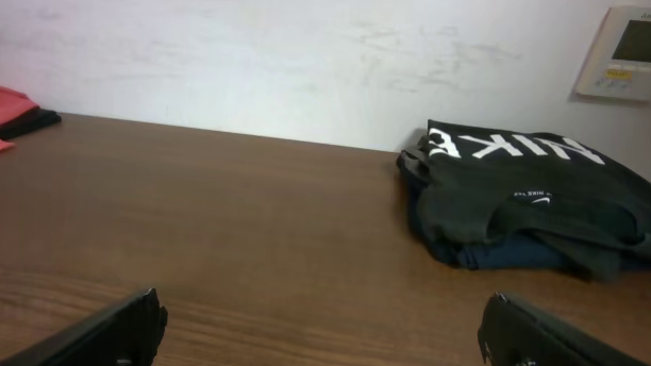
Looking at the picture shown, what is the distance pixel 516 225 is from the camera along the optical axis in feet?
1.15

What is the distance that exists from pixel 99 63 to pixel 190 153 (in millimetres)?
250

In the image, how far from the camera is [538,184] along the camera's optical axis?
39.2cm

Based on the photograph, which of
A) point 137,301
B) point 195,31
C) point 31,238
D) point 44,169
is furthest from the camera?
point 195,31

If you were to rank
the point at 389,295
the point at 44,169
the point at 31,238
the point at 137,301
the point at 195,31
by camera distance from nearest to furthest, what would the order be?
1. the point at 137,301
2. the point at 389,295
3. the point at 31,238
4. the point at 44,169
5. the point at 195,31

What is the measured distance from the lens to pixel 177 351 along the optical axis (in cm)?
25.9

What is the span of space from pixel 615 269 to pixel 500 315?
0.36 meters

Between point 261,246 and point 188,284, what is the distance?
0.08 meters

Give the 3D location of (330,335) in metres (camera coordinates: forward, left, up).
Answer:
(0.284, -0.004, -0.126)

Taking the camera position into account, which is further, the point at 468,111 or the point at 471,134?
the point at 468,111

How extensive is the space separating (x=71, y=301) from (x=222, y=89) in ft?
1.34

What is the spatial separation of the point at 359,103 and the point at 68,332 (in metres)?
0.56

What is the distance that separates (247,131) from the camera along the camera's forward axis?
0.63 m

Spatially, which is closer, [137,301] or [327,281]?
[137,301]

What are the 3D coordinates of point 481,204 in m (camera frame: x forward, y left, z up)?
(0.361, -0.163, -0.023)

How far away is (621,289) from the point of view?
0.36m

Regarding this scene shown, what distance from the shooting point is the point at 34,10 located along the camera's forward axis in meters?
0.56

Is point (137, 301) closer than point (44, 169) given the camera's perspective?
Yes

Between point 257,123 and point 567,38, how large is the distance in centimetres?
50.5

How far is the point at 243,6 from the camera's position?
529 mm

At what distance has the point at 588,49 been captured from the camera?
1.673 feet

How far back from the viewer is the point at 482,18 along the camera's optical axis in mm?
504

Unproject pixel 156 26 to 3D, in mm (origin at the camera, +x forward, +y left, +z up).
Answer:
(556, 276, 257)
